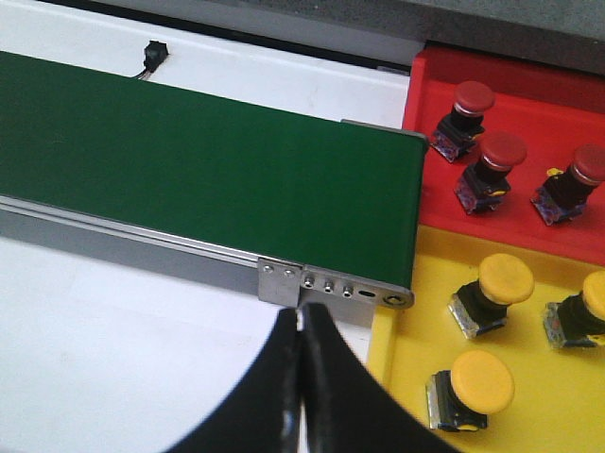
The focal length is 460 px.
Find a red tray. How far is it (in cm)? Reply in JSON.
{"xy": [549, 106], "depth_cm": 53.7}
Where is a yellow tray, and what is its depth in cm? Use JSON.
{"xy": [555, 414], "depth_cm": 34.5}
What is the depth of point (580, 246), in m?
0.430
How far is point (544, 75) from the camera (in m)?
0.513
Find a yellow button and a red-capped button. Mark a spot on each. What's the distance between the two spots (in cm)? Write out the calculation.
Yellow button: pixel (482, 379), depth ≈ 28.3 cm
Red-capped button: pixel (475, 98), depth ≈ 42.7 cm
Difference in the image plane ≈ 21.2 cm
Depth difference = 42.7 − 28.3 = 14.4 cm
Distance = √(difference in the image plane² + depth difference²) = √(21.2² + 14.4²) = 25.6 cm
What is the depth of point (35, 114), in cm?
39.7
